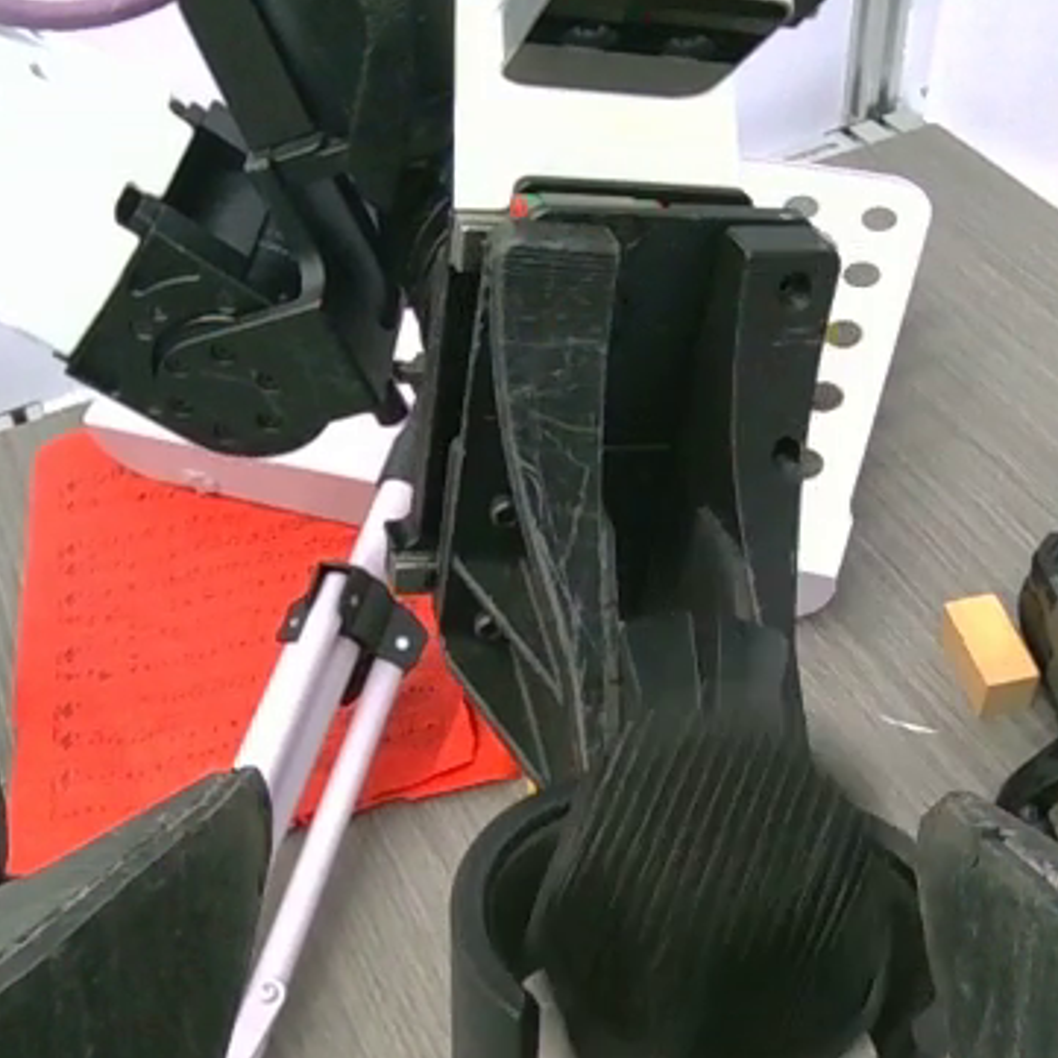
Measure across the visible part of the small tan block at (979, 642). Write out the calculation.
Real size ≈ 5.4 cm
Edge pixels: (956, 602), (1016, 706)
Apparent size = √((1016 - 956)² + (706 - 602)²) = 120 px
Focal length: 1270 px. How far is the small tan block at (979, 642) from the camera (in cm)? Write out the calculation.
Depth = focal length · real size / apparent size = 1270 · 5.4 / 120 = 57.1 cm
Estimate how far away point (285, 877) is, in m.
0.518
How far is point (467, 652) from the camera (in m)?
0.275
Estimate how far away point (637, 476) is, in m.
0.268
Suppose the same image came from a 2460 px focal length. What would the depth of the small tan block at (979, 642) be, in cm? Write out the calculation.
Depth = focal length · real size / apparent size = 2460 · 5.4 / 120 = 110.7 cm
